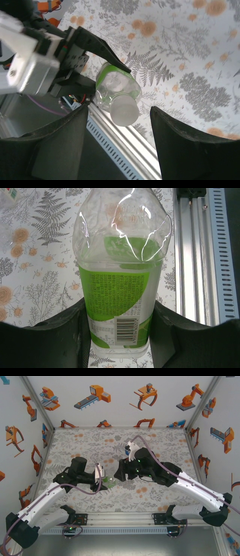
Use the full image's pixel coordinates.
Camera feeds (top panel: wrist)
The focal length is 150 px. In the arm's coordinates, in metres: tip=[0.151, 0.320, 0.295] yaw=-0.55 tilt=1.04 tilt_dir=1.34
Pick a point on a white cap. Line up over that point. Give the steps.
White cap: at (123, 111)
Spot straight below the gripper: (123, 107)
Error right in the image ≈ -0.001 m
Error up in the image ≈ -0.004 m
Image right, in the arm's axes = (cos(yaw), sin(yaw)) = (cos(-0.55), sin(-0.55)) = (0.853, -0.523)
Image up, in the arm's axes = (-sin(yaw), cos(yaw)) = (0.523, 0.853)
Move = error right × image right + error up × image up = -0.001 × (0.853, -0.523) + (-0.004) × (0.523, 0.853) = (-0.003, -0.003) m
New position = tip + move = (0.151, 0.320) + (-0.003, -0.003) = (0.148, 0.317) m
Length of the move = √((-0.003)² + (-0.003)²) = 0.004 m
Lined up before the move (within 0.02 m)? 0.004 < 0.02, so yes
